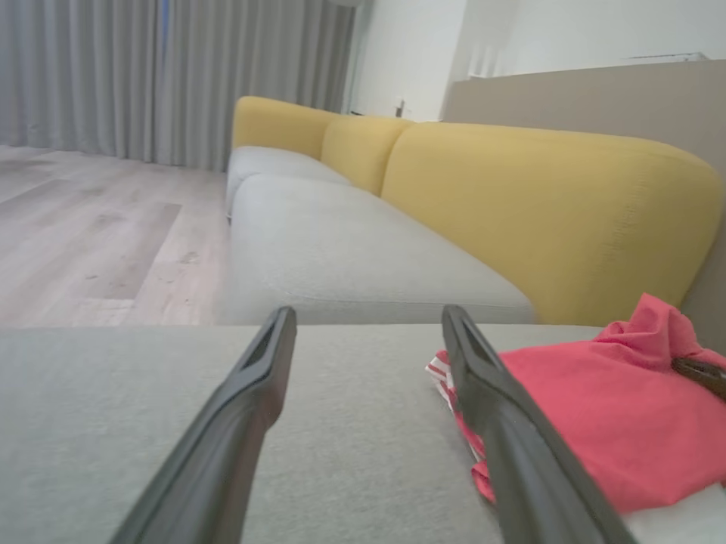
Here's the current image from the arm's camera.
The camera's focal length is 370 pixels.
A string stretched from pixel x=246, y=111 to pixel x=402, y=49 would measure 1.10 meters.
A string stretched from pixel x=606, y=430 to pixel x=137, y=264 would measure 1.42 meters.
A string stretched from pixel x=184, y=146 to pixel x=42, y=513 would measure 3.54 meters.
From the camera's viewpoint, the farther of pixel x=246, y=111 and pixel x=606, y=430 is pixel x=246, y=111.
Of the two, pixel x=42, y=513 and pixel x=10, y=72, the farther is pixel x=10, y=72.
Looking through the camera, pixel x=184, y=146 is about 3.19 meters away.
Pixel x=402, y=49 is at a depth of 2.27 meters.
